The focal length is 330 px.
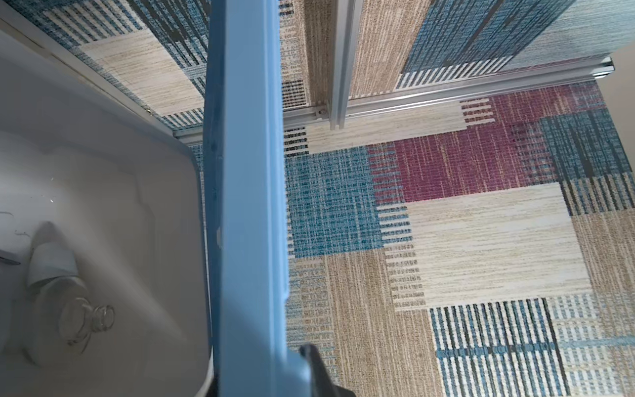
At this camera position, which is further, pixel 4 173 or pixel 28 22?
pixel 28 22

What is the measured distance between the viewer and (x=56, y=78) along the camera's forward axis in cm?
16.2

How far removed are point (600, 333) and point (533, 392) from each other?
0.527 feet

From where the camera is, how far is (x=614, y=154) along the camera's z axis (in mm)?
758

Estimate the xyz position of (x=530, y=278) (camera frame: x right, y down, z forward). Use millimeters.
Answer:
(409, 142, 727)

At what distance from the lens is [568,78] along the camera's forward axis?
770mm

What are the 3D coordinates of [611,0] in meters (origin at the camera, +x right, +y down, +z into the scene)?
(0.434, -0.279, 0.543)

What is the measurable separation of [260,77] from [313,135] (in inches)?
28.28

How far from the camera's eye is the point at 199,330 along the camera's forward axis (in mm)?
342

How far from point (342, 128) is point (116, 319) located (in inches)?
21.79

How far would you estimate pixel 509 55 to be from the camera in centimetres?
67.1

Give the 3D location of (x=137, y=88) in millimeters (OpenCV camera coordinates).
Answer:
(-328, -187, 552)

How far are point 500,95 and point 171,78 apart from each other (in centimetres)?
69.7

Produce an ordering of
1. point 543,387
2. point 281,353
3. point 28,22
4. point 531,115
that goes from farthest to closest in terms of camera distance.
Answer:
point 531,115 → point 543,387 → point 28,22 → point 281,353

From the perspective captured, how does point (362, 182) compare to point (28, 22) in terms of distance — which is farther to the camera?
point (362, 182)

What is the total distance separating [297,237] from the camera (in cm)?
75.2

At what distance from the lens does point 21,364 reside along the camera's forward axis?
0.272 m

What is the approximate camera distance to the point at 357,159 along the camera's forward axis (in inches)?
30.30

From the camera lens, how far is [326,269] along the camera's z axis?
0.741 metres

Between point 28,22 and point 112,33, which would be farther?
point 112,33

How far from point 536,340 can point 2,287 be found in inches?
33.02

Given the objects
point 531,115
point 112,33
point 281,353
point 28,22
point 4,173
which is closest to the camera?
point 281,353

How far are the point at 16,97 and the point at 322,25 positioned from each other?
424mm
